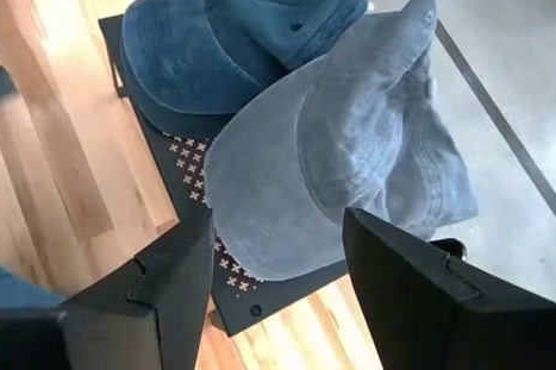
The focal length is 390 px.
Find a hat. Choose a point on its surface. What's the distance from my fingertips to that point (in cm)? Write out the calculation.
Where the fingertips would meet: at (285, 222), depth: about 10.9 cm
Hat: at (337, 144), depth: about 25.4 cm
Forward = object depth - fingertip depth = 25.4 - 10.9 = 14.5 cm
Right of the fingertips: about 4.8 cm
Down from the fingertips: about -2.7 cm
Total distance = sqrt(forward^2 + right^2 + down^2) = sqrt(14.5^2 + 4.8^2 + (-2.7)^2) = 15.5 cm
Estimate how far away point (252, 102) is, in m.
0.30
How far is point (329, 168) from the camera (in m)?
0.26
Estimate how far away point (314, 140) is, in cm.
26.4
